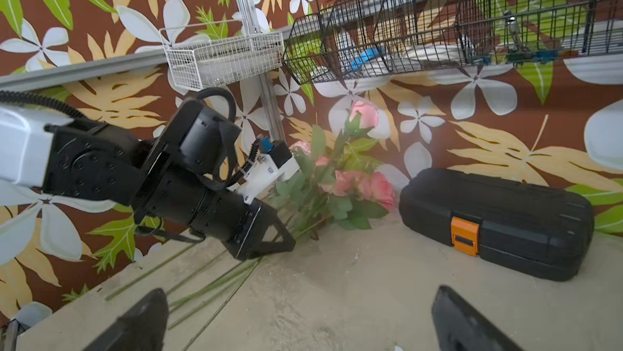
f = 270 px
**Camera-wise, the black case @ (535, 221) or the pink rose @ (383, 189), which is closer? Tell me briefly.**
the black case

**Quick check: how far is the black case @ (535, 221) from the pink rose @ (383, 189) (millimeters)? Tell me briefly.**
Estimated: 262 millimetres.

**Can you estimate how wide the black case @ (535, 221) actually is (millimeters)? Tell me briefly.**
Around 138 millimetres, I'd say.

